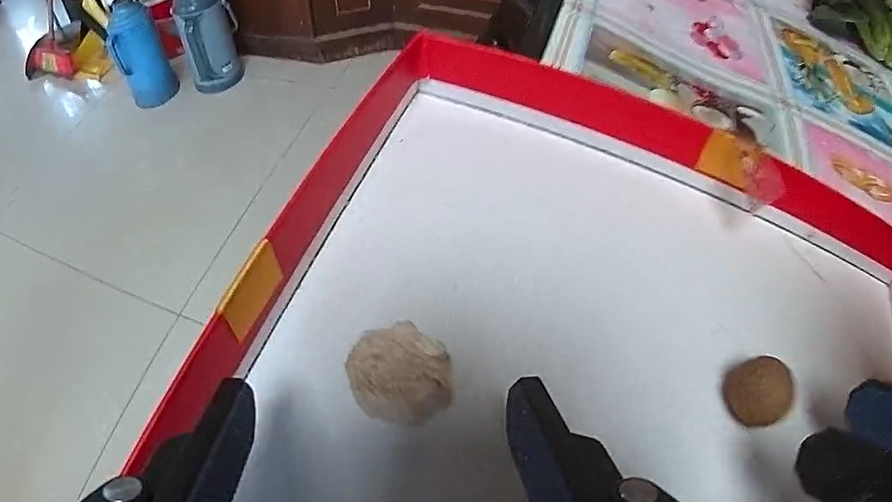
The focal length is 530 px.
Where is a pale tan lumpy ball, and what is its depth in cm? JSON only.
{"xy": [399, 371], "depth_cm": 12.8}
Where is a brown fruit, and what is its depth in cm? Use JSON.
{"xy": [759, 389], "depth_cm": 12.1}
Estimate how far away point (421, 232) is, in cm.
17.5
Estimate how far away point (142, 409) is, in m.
0.935
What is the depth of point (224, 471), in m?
0.094
